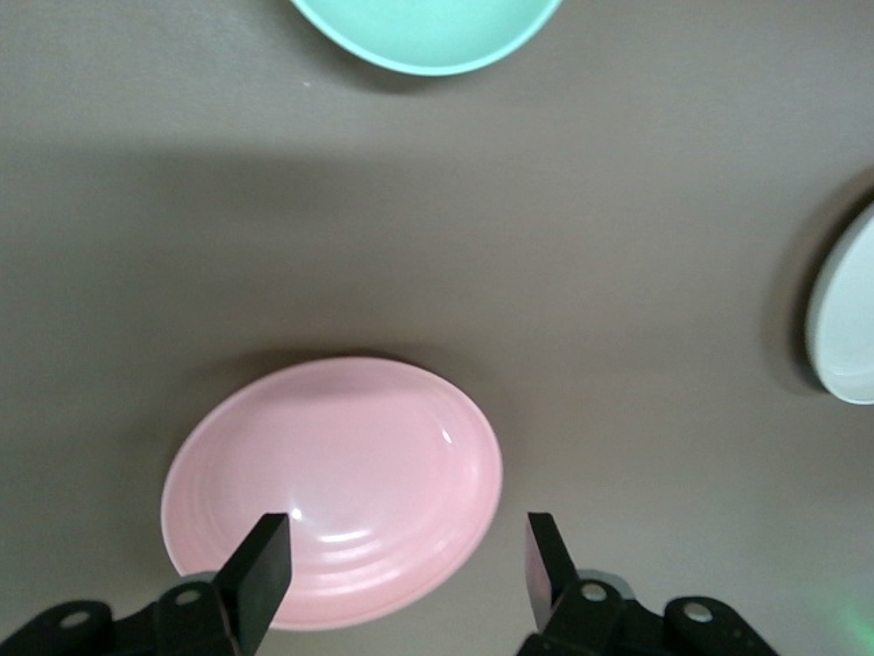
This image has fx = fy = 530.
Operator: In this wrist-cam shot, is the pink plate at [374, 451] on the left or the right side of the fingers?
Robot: Left
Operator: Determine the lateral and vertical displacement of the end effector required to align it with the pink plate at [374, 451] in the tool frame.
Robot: 3.2 centimetres left / 2.6 centimetres down
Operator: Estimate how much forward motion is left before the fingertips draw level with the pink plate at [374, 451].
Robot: 16.6 centimetres
